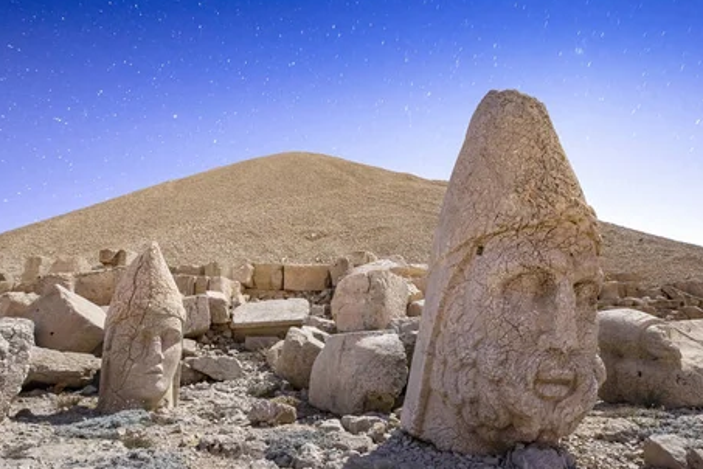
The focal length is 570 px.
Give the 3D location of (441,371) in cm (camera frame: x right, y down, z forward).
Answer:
(66, 101, 417)

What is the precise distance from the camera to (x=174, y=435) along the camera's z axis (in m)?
4.76

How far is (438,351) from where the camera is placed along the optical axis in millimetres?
4229

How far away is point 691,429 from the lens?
504 centimetres

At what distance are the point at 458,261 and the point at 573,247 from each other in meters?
0.83

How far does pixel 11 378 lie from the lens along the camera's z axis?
501 centimetres

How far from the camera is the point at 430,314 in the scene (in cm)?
436

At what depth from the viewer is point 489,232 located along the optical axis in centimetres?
408

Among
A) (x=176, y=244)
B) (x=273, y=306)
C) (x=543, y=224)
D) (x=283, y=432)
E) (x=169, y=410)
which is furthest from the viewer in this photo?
(x=176, y=244)

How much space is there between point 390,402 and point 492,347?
79.6 inches

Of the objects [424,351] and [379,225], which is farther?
[379,225]

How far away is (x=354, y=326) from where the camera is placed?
26.5 feet

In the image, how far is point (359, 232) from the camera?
92.8ft

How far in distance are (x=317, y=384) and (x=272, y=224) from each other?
2399cm

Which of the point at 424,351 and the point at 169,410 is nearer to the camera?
the point at 424,351

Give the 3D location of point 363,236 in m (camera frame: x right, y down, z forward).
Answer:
(0.59, 0.12, 27.50)

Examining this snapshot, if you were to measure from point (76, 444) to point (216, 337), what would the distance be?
481 centimetres

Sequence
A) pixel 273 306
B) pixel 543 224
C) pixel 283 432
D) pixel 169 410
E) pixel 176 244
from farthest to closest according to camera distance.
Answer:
pixel 176 244 → pixel 273 306 → pixel 169 410 → pixel 283 432 → pixel 543 224

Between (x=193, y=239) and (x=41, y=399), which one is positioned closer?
(x=41, y=399)

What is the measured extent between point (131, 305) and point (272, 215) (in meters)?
25.7

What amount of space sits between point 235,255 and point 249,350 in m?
16.3

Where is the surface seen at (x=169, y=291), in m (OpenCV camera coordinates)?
(-1.96, 0.61, 6.15)

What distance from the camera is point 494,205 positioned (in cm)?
413
